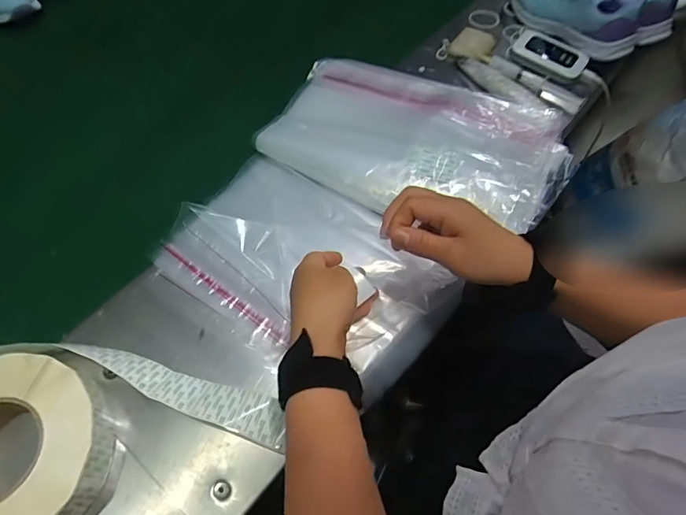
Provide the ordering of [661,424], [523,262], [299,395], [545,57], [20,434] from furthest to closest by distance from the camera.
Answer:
[545,57], [20,434], [523,262], [299,395], [661,424]

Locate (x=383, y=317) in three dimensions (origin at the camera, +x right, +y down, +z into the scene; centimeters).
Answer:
(3.9, 5.8, 43.6)

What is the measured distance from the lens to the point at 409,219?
383mm

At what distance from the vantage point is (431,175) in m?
0.483

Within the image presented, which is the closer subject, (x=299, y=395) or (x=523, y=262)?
(x=299, y=395)

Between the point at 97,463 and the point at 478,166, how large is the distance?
0.442 metres

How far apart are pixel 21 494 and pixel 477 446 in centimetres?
48.1

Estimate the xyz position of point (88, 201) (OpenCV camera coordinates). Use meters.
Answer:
(-0.402, -0.089, 0.713)

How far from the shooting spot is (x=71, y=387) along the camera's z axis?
0.367 m

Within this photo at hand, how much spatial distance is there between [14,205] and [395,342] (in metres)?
0.638

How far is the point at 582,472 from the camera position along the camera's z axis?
228 millimetres

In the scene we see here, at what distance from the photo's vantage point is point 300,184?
51.8 cm

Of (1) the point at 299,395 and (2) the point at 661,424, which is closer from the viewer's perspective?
(2) the point at 661,424

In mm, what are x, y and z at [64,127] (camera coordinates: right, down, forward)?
(-404, -188, 654)

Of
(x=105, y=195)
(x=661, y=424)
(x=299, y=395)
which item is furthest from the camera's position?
(x=105, y=195)

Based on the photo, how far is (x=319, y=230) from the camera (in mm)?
497

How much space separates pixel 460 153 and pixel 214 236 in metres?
0.273

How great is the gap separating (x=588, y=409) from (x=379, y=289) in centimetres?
22.5

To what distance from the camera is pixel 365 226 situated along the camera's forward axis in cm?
49.0

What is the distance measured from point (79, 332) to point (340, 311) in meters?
0.262

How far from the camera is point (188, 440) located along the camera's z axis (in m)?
0.387

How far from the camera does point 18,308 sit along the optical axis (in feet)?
2.396

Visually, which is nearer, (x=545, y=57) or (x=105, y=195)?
(x=545, y=57)
